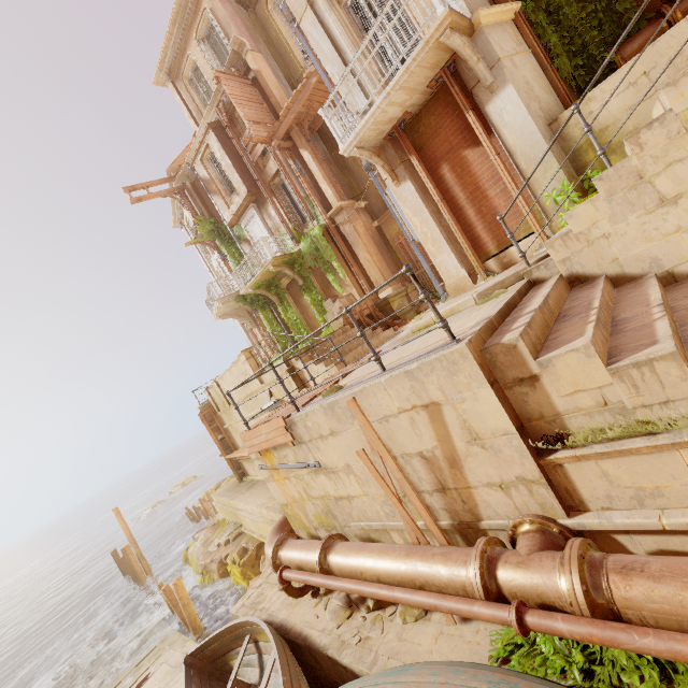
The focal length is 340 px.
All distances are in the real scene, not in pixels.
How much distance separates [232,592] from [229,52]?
24.3 metres

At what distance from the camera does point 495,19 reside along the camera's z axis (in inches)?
264

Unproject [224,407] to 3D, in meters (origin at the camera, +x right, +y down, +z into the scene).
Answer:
(-6.59, 3.52, 18.91)

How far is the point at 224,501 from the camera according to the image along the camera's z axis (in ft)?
62.1

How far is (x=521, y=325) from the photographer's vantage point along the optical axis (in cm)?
359

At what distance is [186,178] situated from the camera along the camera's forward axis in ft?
67.3

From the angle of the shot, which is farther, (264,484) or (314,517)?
(264,484)

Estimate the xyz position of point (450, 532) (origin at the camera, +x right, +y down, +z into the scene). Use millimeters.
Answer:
(1388, 2449, 4465)

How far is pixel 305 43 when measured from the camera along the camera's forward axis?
31.2 ft

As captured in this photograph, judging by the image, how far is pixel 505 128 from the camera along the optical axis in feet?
22.9

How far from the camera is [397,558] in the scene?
4387mm

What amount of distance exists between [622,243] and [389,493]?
4.72 m

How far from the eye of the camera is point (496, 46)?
21.8ft

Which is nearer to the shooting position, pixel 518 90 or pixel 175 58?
pixel 518 90

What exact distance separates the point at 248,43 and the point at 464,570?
65.8 ft

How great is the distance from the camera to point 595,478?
3.24 meters

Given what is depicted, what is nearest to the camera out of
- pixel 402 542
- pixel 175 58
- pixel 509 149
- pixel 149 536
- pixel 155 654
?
pixel 402 542

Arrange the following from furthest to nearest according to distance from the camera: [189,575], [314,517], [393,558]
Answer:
[189,575]
[314,517]
[393,558]

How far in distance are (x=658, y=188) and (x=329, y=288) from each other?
13.6m

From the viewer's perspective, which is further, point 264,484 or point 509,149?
point 264,484

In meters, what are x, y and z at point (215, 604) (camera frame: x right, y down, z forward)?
(-6.09, 12.35, 16.30)

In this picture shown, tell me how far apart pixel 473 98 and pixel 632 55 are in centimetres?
296

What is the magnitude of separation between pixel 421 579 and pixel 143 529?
180 feet
